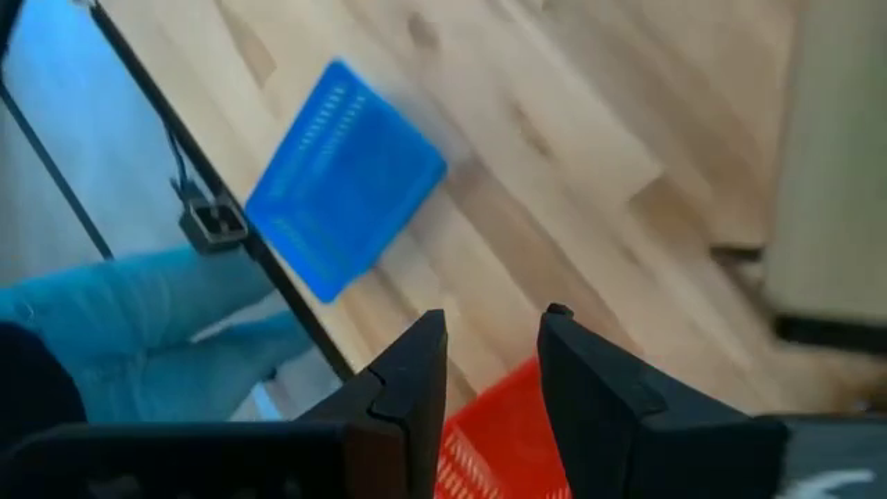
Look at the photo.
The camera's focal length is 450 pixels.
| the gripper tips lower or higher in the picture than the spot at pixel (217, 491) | higher |
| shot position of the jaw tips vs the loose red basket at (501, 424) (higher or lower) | higher |
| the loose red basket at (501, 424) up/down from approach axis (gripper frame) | down by 21cm |
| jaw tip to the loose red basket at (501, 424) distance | 29cm |
